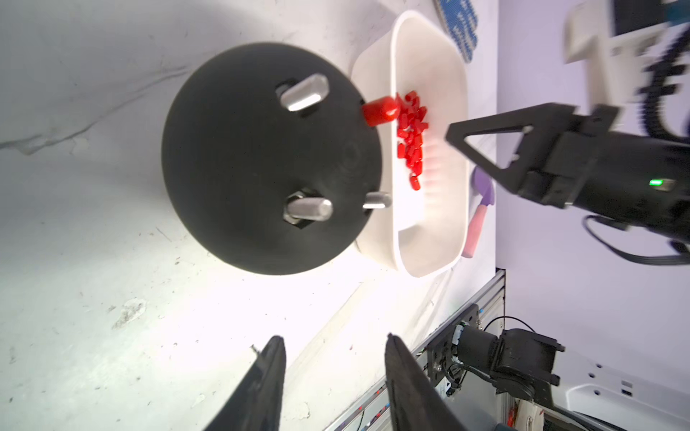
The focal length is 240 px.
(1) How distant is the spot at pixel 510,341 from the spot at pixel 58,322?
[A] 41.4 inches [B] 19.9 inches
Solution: B
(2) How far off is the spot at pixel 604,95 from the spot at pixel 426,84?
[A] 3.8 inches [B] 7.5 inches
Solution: B
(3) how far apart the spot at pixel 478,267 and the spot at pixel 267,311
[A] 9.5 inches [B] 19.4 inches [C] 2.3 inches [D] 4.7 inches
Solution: B
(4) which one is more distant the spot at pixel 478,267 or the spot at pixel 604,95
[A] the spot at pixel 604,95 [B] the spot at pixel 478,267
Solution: B
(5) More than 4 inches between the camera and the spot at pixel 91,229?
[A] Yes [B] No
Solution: A
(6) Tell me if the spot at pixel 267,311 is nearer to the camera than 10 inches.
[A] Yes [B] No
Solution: A
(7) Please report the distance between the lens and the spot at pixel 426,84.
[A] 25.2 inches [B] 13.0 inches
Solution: B
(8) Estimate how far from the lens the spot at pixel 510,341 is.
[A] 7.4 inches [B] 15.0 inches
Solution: B
